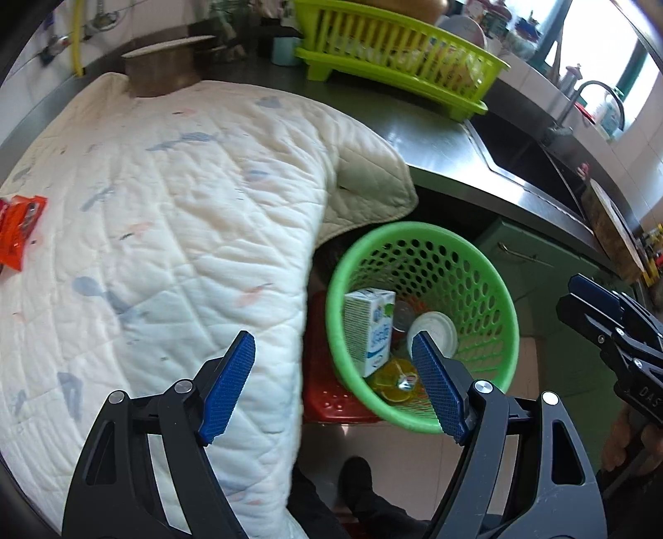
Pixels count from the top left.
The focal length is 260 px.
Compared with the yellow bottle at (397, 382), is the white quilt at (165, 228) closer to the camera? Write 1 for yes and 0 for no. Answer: 1
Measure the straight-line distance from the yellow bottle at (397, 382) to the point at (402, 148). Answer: 345 millimetres
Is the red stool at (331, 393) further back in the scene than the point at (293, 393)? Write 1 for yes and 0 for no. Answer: 1
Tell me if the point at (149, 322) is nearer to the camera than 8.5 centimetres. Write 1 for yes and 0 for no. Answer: 0
